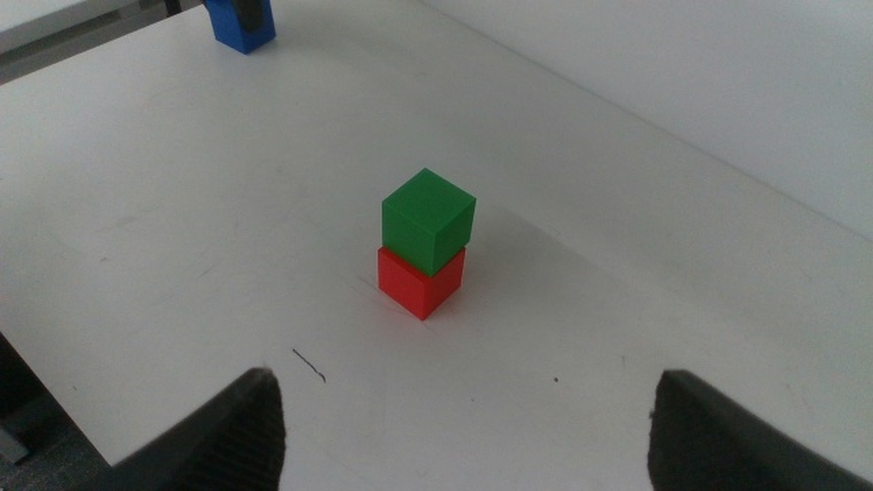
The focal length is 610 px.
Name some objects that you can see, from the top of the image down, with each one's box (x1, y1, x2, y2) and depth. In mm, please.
1. green cube: [382, 169, 476, 277]; 424 mm
2. red cube: [378, 247, 465, 321]; 475 mm

